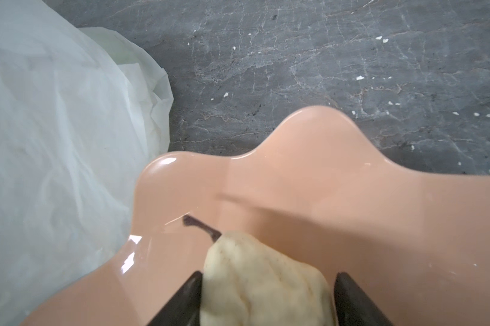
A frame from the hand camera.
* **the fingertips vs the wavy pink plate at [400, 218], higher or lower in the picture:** lower
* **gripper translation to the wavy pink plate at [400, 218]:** 0.07 metres right, 0.02 metres up and 0.02 metres forward
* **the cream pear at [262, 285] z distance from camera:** 0.08 metres
